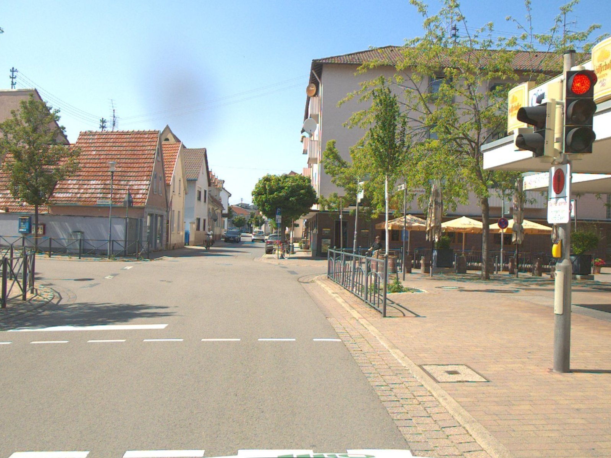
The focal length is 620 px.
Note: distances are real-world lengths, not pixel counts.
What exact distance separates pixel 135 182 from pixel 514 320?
3178 cm

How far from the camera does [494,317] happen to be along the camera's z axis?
10405 mm

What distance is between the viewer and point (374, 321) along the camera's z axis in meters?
10.0

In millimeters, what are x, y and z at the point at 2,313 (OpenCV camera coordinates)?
(-5522, 1460, 11123)

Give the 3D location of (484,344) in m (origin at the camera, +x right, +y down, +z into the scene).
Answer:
(2.28, 1.40, 7.91)

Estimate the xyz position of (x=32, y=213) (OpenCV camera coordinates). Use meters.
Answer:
(-17.34, -0.94, 38.82)

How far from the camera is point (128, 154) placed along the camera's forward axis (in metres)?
39.8

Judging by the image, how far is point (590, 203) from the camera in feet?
134

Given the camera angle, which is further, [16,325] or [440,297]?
[440,297]

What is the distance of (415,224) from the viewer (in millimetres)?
33230

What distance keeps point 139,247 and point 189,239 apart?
19.6 metres

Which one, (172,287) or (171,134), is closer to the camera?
(172,287)

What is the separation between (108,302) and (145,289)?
2943 millimetres

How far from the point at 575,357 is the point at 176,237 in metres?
42.7

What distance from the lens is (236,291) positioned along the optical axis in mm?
15808

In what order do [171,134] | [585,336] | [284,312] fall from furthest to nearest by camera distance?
1. [171,134]
2. [284,312]
3. [585,336]

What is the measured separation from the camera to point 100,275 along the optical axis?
2094 cm

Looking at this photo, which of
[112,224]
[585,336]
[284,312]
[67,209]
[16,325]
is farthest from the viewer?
[67,209]

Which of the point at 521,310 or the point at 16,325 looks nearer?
the point at 16,325

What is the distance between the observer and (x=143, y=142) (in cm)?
4023

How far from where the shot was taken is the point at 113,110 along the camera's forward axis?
4193 cm

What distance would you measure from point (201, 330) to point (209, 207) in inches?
2281

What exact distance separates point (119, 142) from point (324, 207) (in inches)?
590
